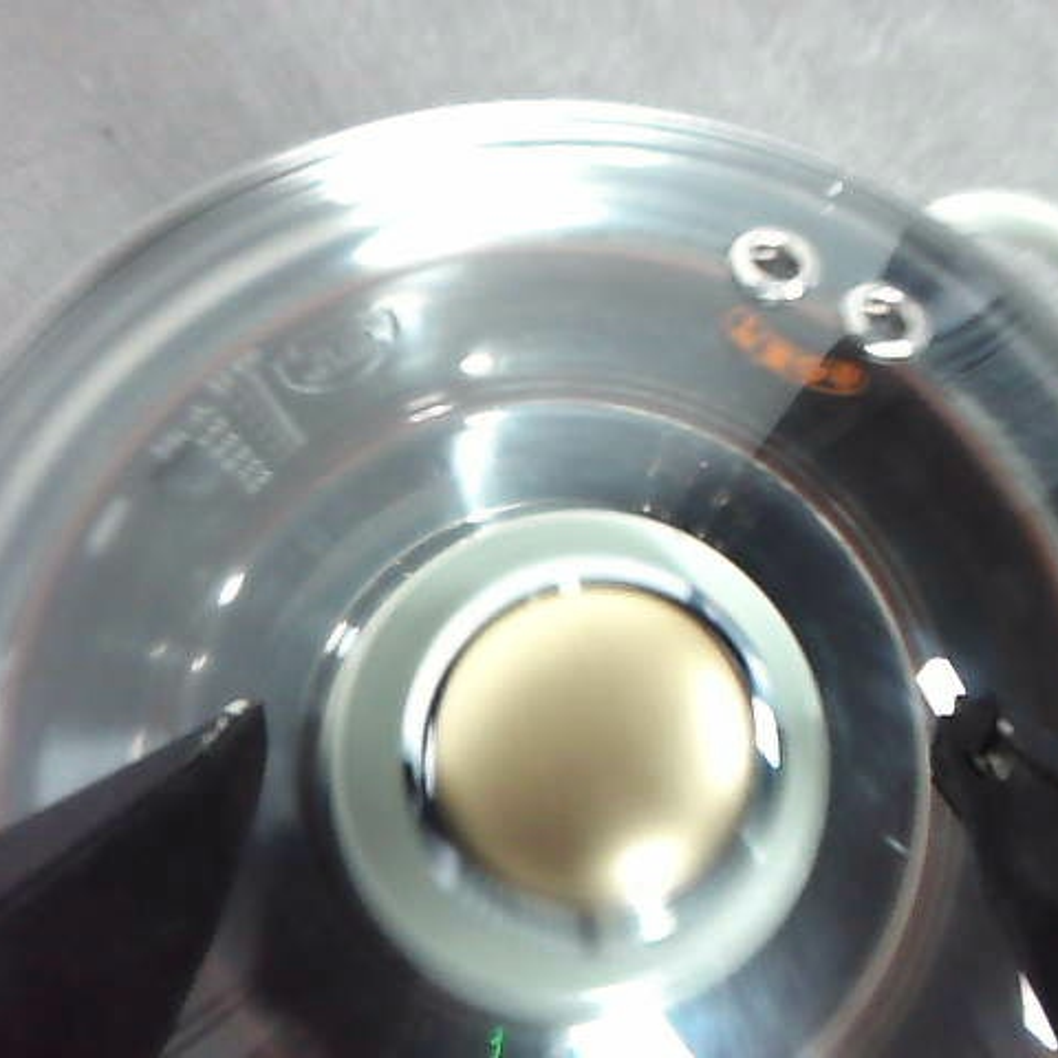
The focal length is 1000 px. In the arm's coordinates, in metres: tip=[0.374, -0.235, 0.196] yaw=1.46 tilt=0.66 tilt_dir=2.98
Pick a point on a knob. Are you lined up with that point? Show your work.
Knob: pixel (587, 748)
Going straight down, the gripper lands at: (606, 732)
Error right in the image ≈ -0.003 m
Error up in the image ≈ -0.003 m
Image right, in the arm's axes = (cos(yaw), sin(yaw)) = (cos(1.46), sin(1.46)) = (0.111, 0.994)
Image up, in the arm's axes = (-sin(yaw), cos(yaw)) = (-0.994, 0.111)
Move = error right · image right + error up · image up = -0.003 · (0.111, 0.994) + (-0.003) · (-0.994, 0.111) = (0.003, -0.003) m
Target = tip + move = (0.374, -0.235) + (0.003, -0.003) = (0.377, -0.238) m
Distance to move = √(0.003² + (-0.003)²) = 0.004 m
Lined up (within 0.02 m)? 0.004 < 0.02, so yes
